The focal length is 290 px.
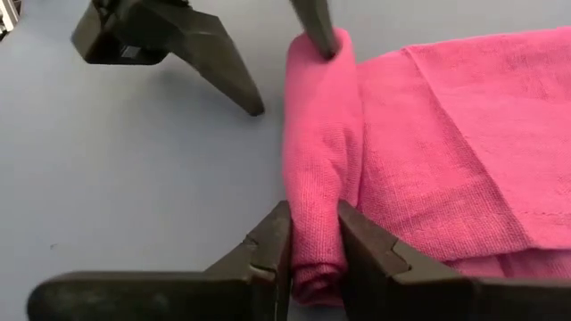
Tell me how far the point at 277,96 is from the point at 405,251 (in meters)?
0.123

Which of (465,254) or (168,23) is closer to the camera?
(465,254)

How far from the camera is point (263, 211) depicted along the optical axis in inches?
5.24

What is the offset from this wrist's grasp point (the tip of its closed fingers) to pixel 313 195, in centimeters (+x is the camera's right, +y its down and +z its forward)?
(-0.2, -0.8, -1.8)

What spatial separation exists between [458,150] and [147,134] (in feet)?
0.529

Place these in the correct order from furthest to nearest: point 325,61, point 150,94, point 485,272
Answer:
point 150,94
point 325,61
point 485,272

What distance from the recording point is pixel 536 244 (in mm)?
94

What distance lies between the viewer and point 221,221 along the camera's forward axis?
13.3cm

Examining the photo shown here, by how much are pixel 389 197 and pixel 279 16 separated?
16.3 cm

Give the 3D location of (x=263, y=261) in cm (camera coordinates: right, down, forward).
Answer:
(-0.5, 2.1, 6.1)

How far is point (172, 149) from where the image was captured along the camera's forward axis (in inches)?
6.31

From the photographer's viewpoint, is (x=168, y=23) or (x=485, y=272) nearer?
(x=485, y=272)

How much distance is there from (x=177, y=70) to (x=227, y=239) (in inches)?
4.96

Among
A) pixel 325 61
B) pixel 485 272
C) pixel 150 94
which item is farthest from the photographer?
pixel 150 94

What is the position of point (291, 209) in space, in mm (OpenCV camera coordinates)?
(1, 16, 93)

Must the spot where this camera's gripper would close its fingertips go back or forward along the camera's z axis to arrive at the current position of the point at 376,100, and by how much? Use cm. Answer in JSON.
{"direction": "forward", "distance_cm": 3.3}

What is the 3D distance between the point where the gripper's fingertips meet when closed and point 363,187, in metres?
0.025

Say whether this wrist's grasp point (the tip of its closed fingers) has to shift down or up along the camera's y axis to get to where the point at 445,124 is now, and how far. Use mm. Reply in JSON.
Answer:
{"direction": "up", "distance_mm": 35}

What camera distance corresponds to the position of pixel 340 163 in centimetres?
10.4

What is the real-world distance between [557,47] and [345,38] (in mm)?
103

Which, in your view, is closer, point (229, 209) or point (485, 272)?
point (485, 272)

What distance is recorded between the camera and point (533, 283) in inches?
1.39

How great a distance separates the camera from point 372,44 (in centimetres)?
17.9

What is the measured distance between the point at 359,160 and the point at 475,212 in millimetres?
45

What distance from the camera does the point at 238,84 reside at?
14.5 cm

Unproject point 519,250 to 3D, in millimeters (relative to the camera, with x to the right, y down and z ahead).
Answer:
(78, 30, 96)

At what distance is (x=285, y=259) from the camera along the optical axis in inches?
2.86
